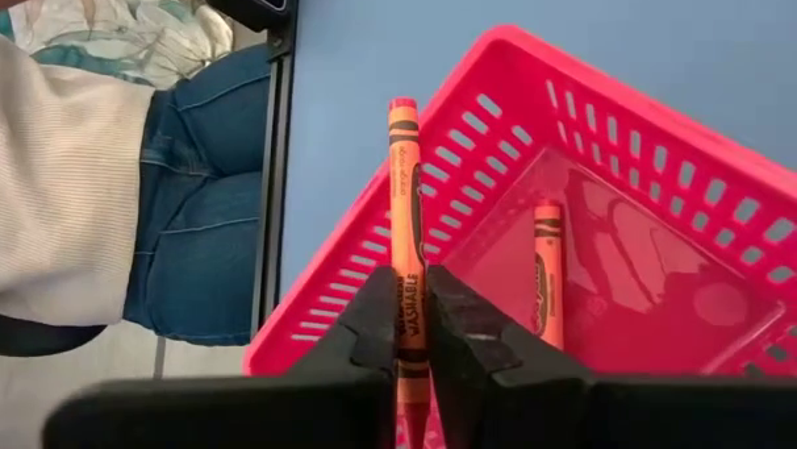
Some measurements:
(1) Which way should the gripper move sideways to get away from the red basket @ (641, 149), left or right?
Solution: left
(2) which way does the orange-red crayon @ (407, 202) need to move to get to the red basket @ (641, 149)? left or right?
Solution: right
